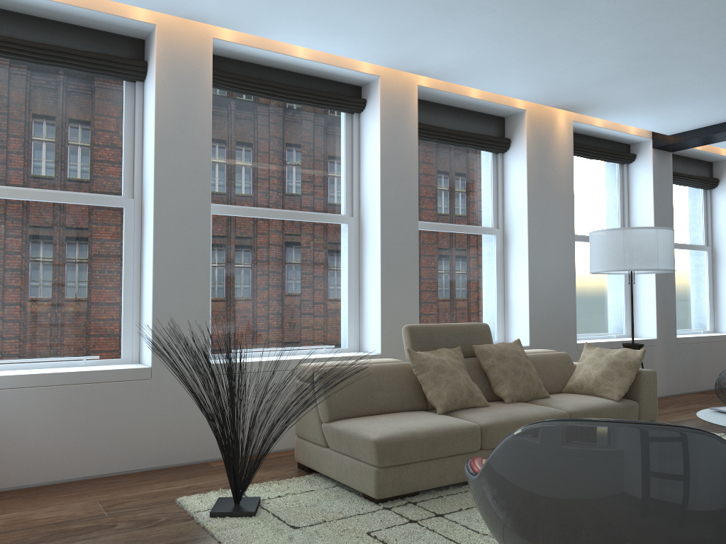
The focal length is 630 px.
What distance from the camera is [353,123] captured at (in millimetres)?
5527

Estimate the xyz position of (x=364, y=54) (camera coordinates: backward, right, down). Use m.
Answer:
(-4.81, 0.01, -1.66)

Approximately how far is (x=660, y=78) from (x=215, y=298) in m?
4.13

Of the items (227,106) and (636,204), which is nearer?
(227,106)

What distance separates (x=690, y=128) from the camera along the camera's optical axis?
6884 mm

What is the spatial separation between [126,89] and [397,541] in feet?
11.7

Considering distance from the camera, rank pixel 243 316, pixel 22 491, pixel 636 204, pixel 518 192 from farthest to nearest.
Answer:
pixel 636 204 → pixel 518 192 → pixel 243 316 → pixel 22 491

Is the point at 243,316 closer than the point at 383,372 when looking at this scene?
No

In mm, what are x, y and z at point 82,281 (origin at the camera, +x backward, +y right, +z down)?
(-4281, -1909, 65)

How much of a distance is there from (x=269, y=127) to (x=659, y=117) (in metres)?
4.05

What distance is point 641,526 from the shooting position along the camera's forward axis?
4.63 ft

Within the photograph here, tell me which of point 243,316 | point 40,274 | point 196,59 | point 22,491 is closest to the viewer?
point 22,491

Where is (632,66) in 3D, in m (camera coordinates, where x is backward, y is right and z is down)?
(-5.05, 2.16, -1.66)

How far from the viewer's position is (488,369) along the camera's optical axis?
4.50 metres

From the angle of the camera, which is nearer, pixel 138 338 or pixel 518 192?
pixel 138 338

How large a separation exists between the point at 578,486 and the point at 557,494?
54mm

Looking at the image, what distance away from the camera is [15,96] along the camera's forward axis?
414cm

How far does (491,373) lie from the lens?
4487mm

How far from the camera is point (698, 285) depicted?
27.4ft

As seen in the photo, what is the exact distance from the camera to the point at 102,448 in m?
4.00

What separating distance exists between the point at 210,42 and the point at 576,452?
399 centimetres

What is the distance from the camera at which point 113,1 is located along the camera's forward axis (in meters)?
3.94

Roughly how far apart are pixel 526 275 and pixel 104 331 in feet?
12.7
